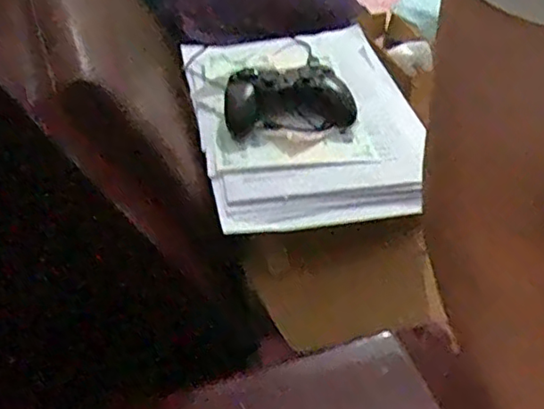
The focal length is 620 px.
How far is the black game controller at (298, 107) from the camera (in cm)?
72.8
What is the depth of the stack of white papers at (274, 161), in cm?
75.5
